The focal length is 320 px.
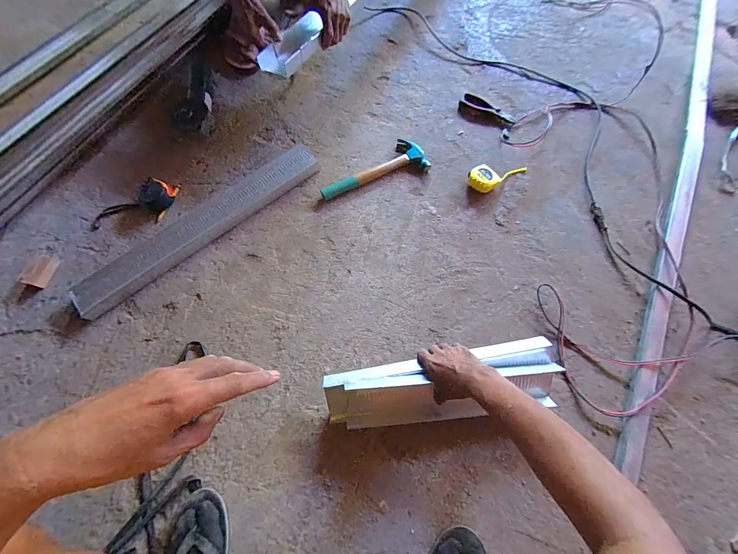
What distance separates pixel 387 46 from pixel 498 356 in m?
0.903

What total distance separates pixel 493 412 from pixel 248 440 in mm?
443

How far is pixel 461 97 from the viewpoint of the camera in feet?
2.844

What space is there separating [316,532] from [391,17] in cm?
129.7

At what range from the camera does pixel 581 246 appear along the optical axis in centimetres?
71.8

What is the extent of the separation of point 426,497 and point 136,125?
1079mm

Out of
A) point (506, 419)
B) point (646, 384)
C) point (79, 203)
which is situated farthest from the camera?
point (79, 203)

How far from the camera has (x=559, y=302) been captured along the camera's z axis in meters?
0.663

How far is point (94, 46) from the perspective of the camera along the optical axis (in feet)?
3.051

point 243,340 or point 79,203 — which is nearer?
point 243,340

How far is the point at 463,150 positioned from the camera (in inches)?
31.82

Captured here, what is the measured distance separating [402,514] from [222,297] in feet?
1.778

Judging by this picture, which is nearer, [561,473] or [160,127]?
[561,473]

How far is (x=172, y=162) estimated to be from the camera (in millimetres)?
806

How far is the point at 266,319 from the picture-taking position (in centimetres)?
67.5

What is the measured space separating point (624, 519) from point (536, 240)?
560 mm

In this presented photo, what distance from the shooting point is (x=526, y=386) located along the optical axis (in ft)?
1.999

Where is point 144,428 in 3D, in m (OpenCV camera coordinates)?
(-0.156, 0.106, 0.224)

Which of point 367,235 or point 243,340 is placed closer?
point 243,340

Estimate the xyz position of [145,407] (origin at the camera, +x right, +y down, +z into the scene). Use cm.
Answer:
(-15.8, 9.2, 22.7)

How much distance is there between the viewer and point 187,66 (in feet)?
2.899

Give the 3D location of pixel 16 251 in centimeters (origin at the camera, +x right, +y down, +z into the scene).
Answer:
(-79.8, -5.8, 72.6)

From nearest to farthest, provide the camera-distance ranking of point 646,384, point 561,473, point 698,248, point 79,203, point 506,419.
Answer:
point 561,473 < point 506,419 < point 646,384 < point 698,248 < point 79,203
